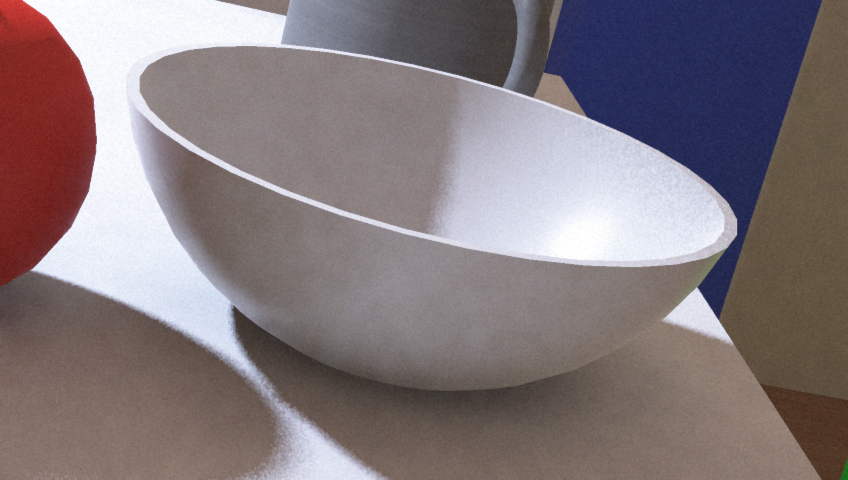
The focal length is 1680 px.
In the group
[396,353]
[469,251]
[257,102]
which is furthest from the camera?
[257,102]

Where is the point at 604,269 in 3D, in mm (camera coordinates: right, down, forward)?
(35, 6, 331)

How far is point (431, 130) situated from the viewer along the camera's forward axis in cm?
45.1

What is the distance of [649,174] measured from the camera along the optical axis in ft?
1.394

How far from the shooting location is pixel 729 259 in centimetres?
195.3

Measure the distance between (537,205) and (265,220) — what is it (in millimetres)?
127

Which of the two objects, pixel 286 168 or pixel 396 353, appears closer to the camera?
pixel 396 353

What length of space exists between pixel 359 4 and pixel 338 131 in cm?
10.4

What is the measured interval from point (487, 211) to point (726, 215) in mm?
78

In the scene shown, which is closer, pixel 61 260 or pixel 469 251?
pixel 469 251

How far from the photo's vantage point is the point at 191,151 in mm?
335

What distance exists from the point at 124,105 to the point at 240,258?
0.195 metres

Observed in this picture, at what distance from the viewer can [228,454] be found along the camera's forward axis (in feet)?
1.058

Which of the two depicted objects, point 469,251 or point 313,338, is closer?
point 469,251

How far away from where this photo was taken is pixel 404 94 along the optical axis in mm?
450

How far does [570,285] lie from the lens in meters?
0.330

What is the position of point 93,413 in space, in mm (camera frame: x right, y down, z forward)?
(-64, 33, 325)

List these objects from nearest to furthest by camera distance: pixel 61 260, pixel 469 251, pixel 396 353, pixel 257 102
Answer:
pixel 469 251
pixel 396 353
pixel 61 260
pixel 257 102

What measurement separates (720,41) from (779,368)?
1.348 m

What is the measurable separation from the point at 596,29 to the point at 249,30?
48.17 inches

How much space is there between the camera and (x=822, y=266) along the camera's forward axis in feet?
9.924

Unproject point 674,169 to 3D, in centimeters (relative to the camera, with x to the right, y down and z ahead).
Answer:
(6.2, -1.8, 41.9)

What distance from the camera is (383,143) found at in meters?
0.448
